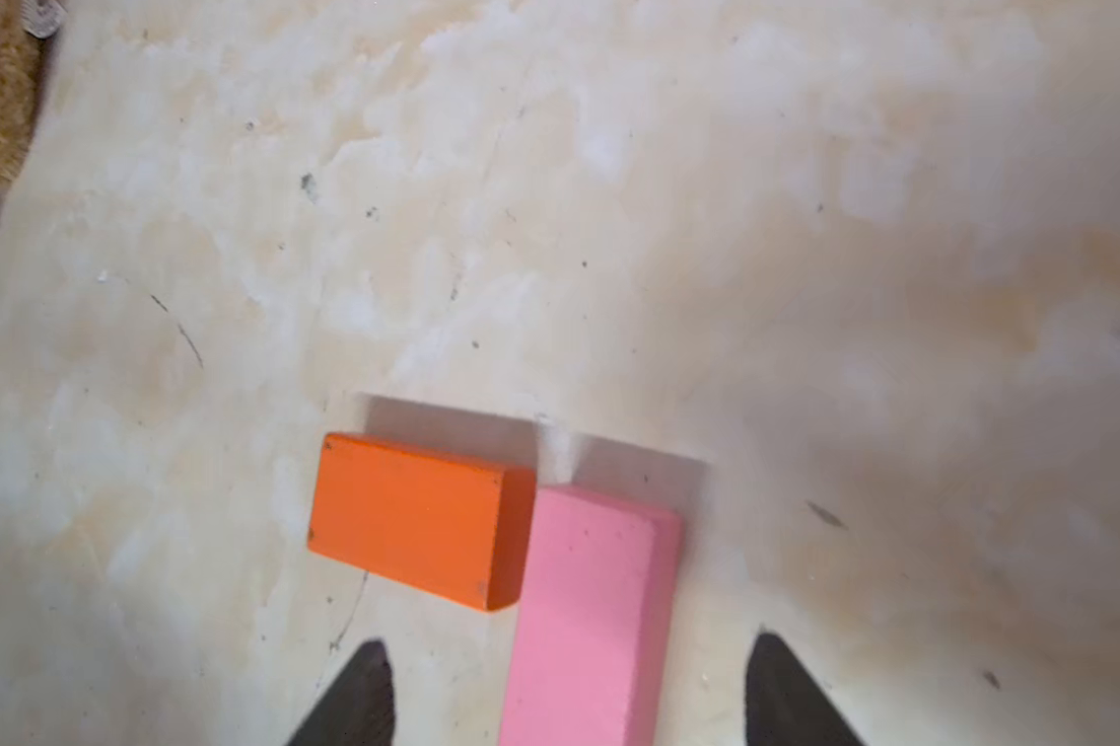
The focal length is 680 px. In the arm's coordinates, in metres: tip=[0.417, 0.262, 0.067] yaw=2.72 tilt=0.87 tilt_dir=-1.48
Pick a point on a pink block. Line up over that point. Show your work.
Pink block: at (598, 583)
Spot straight below the gripper: (689, 629)
Gap right in the image ≈ -0.013 m
Gap up in the image ≈ 0.009 m
Image right, in the arm's axes = (cos(yaw), sin(yaw)) = (cos(2.72), sin(2.72)) = (-0.912, 0.409)
Image up, in the arm's axes = (-sin(yaw), cos(yaw)) = (-0.409, -0.912)
Move = gap right * image right + gap up * image up = -0.013 * (-0.912, 0.409) + 0.009 * (-0.409, -0.912) = (0.008, -0.014) m
Target = tip + move = (0.417, 0.262) + (0.008, -0.014) = (0.425, 0.248) m
Distance to move = sqrt(0.008^2 + (-0.014)^2) = 0.016 m
Lined up before moving (within 0.02 m)? 0.016 < 0.02, so yes
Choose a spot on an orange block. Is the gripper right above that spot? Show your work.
Orange block: at (422, 516)
Spot straight below the gripper: (689, 629)
Gap right in the image ≈ -0.058 m
Gap up in the image ≈ 0.020 m
Image right, in the arm's axes = (cos(yaw), sin(yaw)) = (cos(2.72), sin(2.72)) = (-0.912, 0.409)
Image up, in the arm's axes = (-sin(yaw), cos(yaw)) = (-0.409, -0.912)
Move = gap right * image right + gap up * image up = -0.058 * (-0.912, 0.409) + 0.020 * (-0.409, -0.912) = (0.045, -0.042) m
Target = tip + move = (0.417, 0.262) + (0.045, -0.042) = (0.462, 0.220) m
Distance to move = sqrt(0.045^2 + (-0.042)^2) = 0.062 m
Lined up (within 0.02 m)? 0.062 >= 0.02, so no
